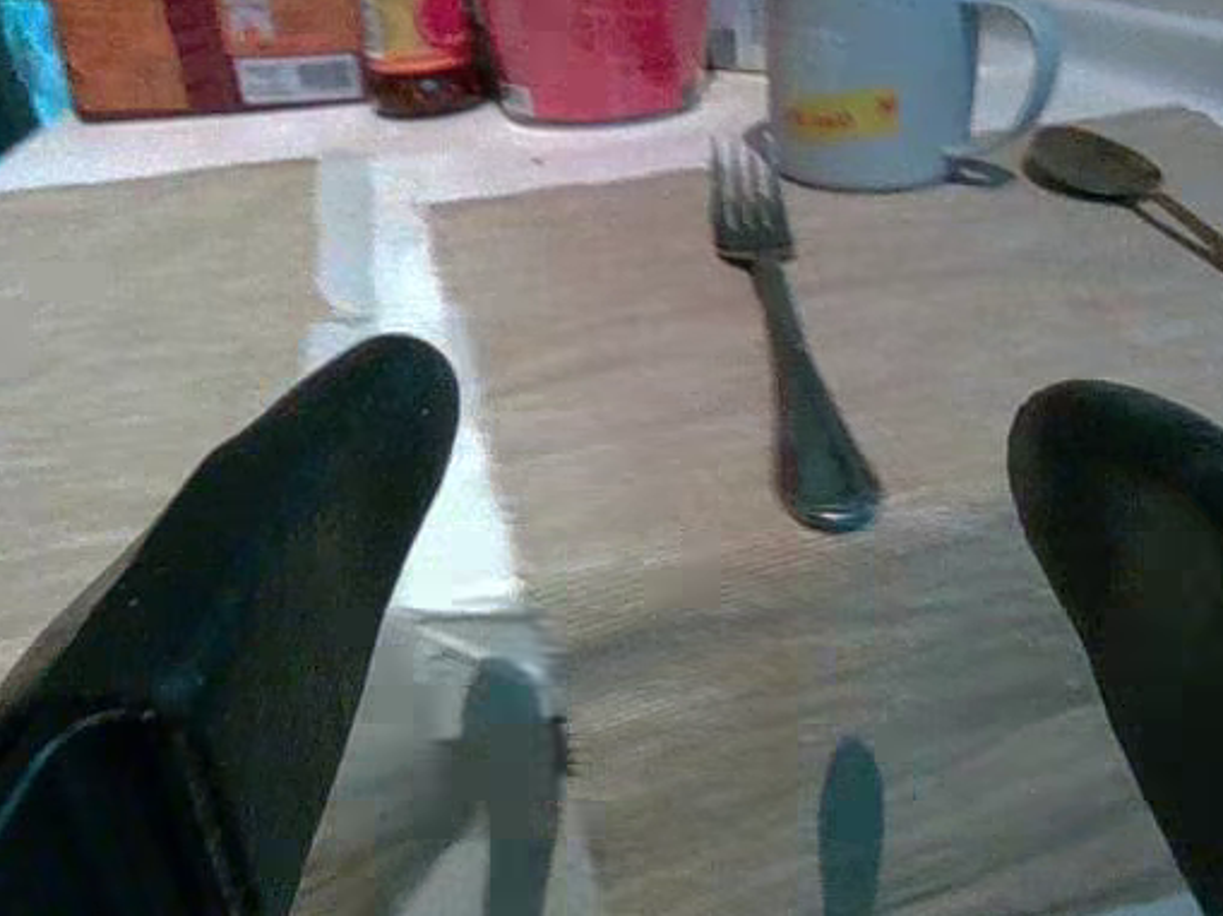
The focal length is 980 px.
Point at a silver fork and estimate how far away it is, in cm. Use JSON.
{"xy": [827, 484], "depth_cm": 20.0}
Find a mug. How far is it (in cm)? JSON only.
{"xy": [870, 20], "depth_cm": 32.8}
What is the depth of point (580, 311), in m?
0.28
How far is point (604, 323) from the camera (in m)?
0.27
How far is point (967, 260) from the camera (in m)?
0.30
